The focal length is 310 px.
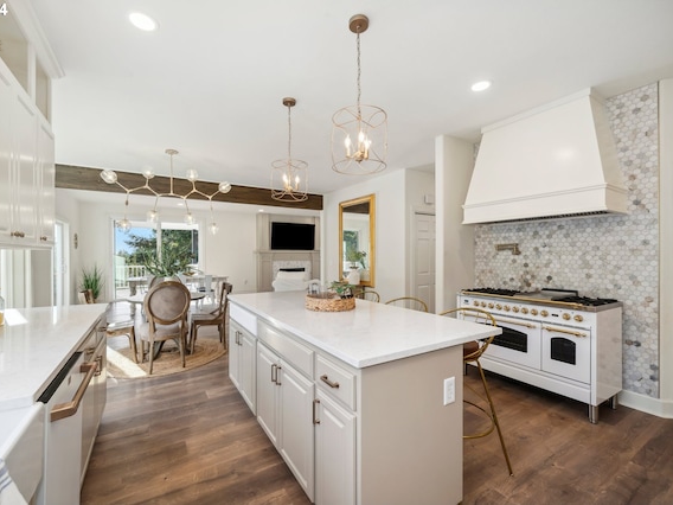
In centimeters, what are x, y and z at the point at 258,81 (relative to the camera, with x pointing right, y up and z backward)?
(-62, 137, -248)

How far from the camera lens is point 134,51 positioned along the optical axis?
210cm

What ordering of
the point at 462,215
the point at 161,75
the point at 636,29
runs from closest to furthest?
the point at 636,29, the point at 161,75, the point at 462,215

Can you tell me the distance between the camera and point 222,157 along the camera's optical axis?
436 cm

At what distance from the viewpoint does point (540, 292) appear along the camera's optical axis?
10.7 ft

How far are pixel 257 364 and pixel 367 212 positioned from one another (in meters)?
4.03

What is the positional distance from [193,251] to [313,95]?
723 cm

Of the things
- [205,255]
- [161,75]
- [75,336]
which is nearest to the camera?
[75,336]

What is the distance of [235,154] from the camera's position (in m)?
4.27

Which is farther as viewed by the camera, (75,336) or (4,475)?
(75,336)

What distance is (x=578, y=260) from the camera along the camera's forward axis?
9.98 feet

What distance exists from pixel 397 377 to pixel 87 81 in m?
3.14

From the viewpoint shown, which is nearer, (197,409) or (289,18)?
(289,18)

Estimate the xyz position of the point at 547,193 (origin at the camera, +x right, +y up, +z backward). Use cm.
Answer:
(190, 53, -283)

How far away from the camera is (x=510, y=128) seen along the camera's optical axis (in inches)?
125

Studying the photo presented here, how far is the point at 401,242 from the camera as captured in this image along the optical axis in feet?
16.1

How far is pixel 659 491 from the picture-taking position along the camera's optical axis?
1.77 m

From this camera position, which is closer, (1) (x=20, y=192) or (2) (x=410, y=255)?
(1) (x=20, y=192)

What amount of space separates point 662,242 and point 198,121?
4.33m

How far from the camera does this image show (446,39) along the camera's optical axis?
2.02 m

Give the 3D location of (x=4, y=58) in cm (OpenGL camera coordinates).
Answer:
(-202, 118, -187)

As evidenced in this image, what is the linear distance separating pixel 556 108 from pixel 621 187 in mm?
888

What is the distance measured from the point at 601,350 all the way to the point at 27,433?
11.2ft
